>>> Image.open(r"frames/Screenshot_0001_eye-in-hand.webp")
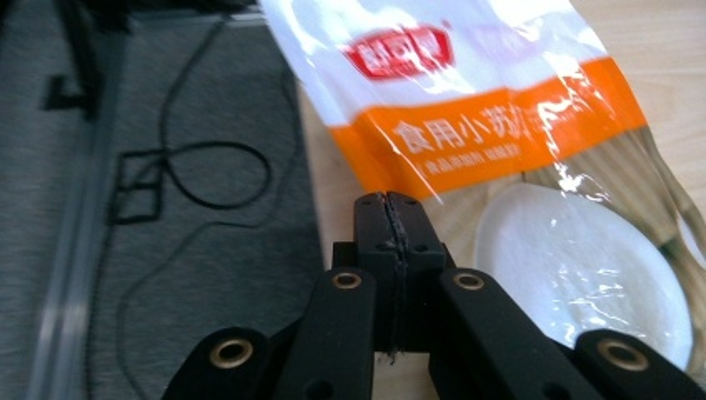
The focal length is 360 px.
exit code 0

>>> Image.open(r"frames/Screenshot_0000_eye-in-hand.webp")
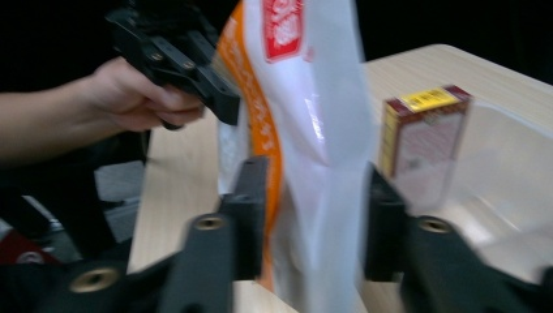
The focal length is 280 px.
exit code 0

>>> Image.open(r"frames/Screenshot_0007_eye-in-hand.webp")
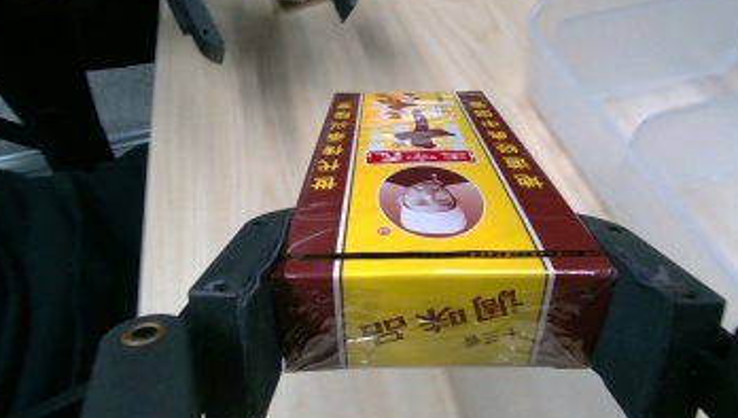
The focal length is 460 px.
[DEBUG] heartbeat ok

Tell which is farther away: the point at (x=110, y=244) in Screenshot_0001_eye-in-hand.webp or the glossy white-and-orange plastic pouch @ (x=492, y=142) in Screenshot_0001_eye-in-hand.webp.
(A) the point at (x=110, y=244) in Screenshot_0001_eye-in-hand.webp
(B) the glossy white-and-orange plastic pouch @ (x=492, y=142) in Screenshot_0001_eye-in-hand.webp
A
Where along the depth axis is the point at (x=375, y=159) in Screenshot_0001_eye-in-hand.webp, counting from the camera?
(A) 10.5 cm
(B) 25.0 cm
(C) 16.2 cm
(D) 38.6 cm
A
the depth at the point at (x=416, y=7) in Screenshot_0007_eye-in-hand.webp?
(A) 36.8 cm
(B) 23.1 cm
A
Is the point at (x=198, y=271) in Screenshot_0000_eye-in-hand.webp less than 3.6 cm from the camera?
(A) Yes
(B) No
B
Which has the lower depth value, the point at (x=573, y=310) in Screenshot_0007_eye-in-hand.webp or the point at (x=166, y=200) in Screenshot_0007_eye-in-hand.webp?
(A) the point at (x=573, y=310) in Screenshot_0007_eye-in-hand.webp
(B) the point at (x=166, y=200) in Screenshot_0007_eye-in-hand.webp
A
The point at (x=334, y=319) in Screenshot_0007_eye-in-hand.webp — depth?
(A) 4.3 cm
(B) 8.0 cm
B
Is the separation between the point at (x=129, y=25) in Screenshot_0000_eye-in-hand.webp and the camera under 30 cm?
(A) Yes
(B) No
A
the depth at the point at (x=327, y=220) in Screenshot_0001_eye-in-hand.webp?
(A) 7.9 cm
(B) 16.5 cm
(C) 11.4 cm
B
